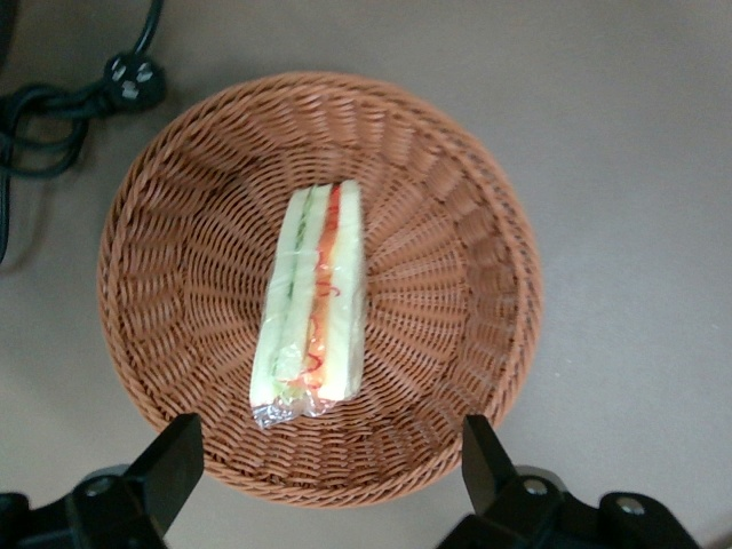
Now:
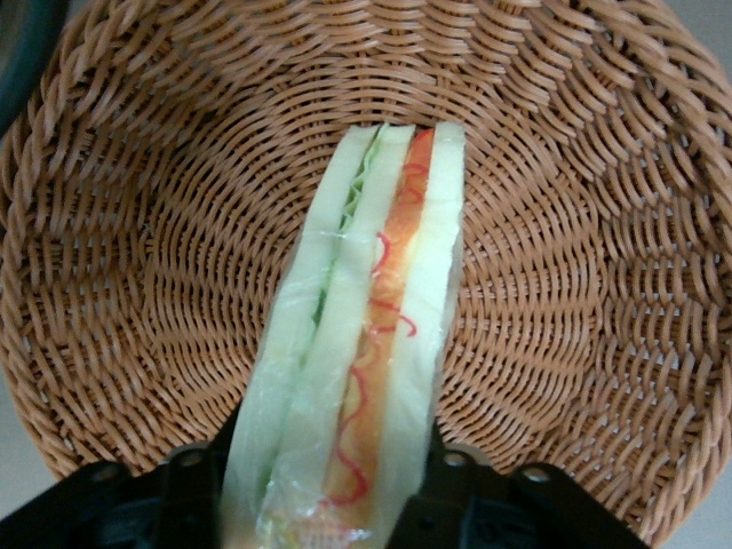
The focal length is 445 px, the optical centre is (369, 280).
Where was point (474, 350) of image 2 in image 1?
[389, 312]
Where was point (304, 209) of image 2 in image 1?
[275, 241]
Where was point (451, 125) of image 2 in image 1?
[351, 181]
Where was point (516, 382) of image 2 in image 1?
[421, 330]
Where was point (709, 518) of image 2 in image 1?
[565, 406]
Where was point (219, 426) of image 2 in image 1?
[239, 384]
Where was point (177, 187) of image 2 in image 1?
[198, 235]
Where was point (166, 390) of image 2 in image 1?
[203, 364]
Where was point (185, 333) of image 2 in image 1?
[212, 326]
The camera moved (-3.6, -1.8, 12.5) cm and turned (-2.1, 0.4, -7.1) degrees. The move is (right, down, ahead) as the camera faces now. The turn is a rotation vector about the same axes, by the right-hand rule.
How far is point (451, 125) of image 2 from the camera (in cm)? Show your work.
In image 1: (351, 181)
Lens distortion: small
Corrected for the turn = (351, 181) rotated by (2.1, -0.4, 7.1) degrees = (361, 162)
Parallax in x = 361 - 451 = -90 px
Pixels from centre = 361 - 369 = -8 px
Depth = (focal length × move right - pixels from centre × move ahead) / parallax = (445 × (-3.6) - (-8) × 12.5) / (-90) = (-1602 - (-100)) / (-90) = -1502 / (-90) = 16.7 cm
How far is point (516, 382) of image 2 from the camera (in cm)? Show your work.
In image 1: (421, 330)
Lens distortion: small
Corrected for the turn = (421, 330) rotated by (2.1, -0.4, 7.1) degrees = (412, 319)
Parallax in x = 412 - 516 = -104 px
Pixels from centre = 412 - 369 = 43 px
Depth = (focal length × move right - pixels from centre × move ahead) / parallax = (445 × (-3.6) - 43 × 12.5) / (-104) = (-1602 - 537.5) / (-104) = -2139.5 / (-104) = 20.6 cm
